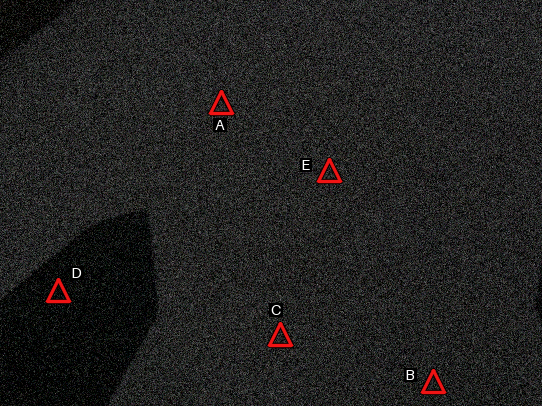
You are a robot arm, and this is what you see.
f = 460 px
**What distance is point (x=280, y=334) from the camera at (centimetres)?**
17.0

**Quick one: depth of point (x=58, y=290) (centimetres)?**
6.8

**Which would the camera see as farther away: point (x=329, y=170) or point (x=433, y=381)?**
point (x=329, y=170)

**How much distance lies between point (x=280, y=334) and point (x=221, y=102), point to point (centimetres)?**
13.0

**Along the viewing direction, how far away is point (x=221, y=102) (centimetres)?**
24.5

